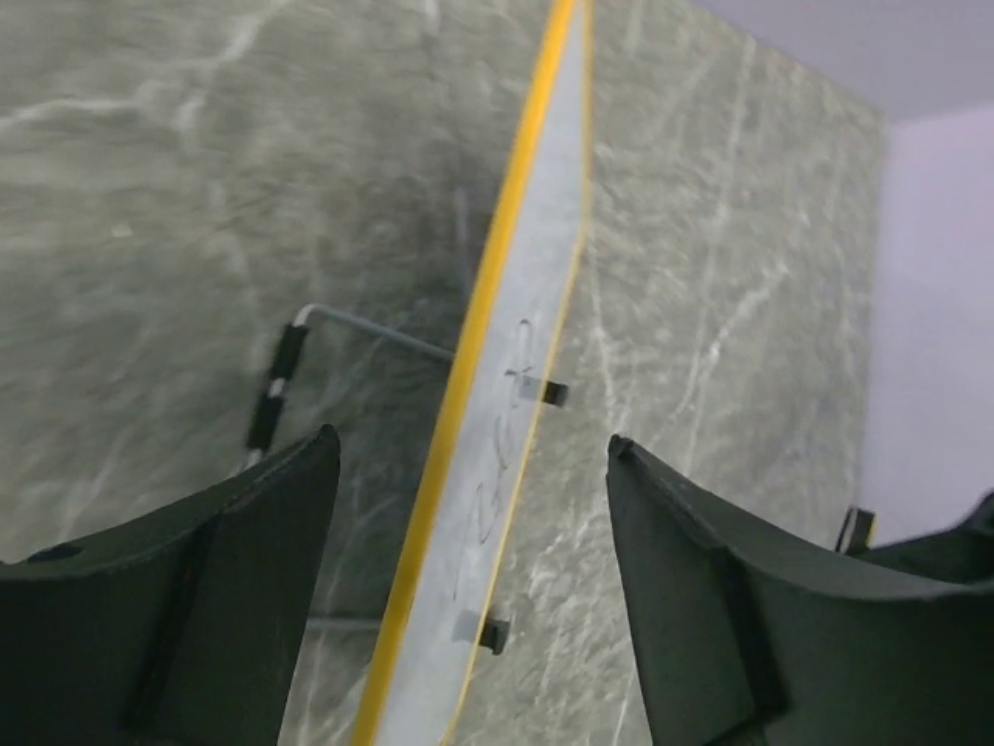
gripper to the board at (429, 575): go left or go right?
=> left
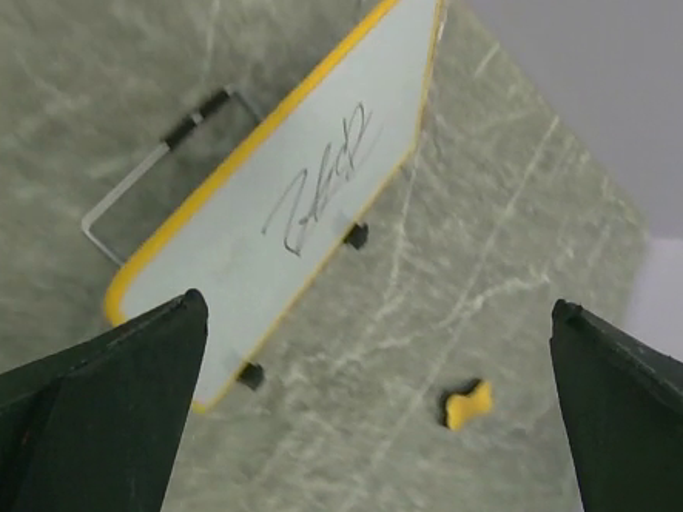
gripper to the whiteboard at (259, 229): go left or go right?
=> left
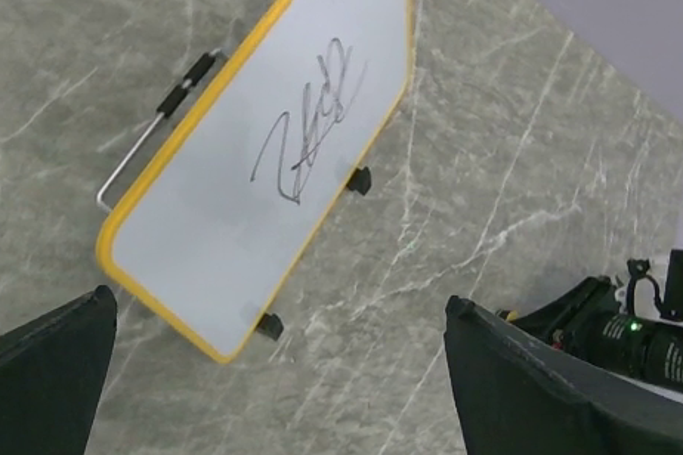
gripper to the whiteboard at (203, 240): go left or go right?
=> left
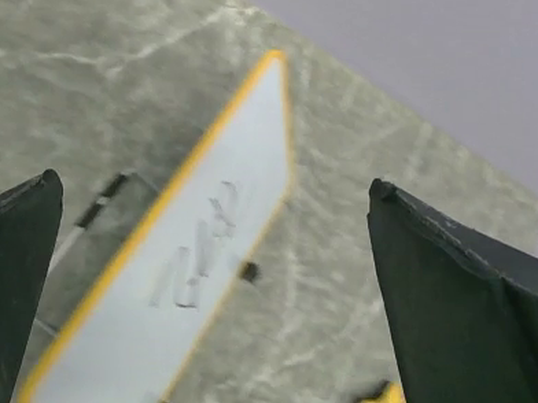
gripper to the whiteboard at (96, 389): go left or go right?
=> left
